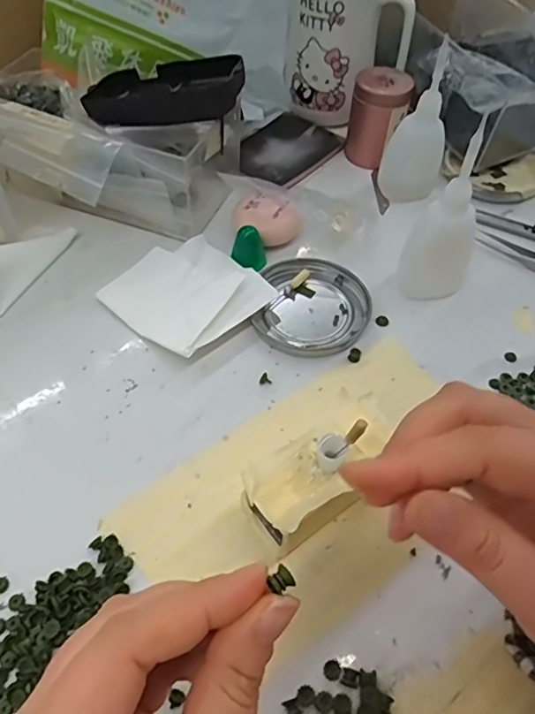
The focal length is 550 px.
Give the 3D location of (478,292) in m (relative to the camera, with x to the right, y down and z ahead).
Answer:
(0.144, -0.045, 0.375)

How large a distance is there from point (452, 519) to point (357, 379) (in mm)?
165

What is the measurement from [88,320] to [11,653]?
18.9 centimetres

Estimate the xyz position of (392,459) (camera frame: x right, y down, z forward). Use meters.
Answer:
(0.039, 0.032, 0.171)

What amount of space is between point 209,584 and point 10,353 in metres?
0.238

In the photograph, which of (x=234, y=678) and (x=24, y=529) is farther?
(x=24, y=529)

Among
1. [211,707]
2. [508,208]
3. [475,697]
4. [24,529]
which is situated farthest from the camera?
[508,208]

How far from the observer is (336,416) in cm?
27.8

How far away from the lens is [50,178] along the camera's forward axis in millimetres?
352

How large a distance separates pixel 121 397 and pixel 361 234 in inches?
7.70

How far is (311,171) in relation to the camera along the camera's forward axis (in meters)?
0.448

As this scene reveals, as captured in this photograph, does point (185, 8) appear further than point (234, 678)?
Yes

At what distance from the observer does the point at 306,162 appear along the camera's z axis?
1.483 ft

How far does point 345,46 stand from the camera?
17.29 inches

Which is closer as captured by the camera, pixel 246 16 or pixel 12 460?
pixel 12 460

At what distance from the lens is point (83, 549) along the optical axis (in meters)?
0.264

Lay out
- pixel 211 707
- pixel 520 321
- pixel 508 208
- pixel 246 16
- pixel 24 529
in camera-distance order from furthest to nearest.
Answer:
1. pixel 246 16
2. pixel 508 208
3. pixel 520 321
4. pixel 24 529
5. pixel 211 707

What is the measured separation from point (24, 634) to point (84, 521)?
54 millimetres

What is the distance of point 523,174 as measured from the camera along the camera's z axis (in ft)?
1.499

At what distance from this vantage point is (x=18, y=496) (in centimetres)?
28.1

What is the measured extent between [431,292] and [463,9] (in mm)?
359

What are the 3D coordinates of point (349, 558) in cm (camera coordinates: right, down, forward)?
(4.0, 9.9, 26.7)

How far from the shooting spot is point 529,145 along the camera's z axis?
473 mm
